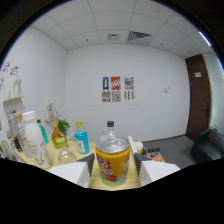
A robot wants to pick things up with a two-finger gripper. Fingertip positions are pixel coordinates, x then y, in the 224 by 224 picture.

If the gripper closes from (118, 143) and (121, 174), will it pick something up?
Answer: Yes

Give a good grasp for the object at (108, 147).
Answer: [[85, 159], [137, 151]]

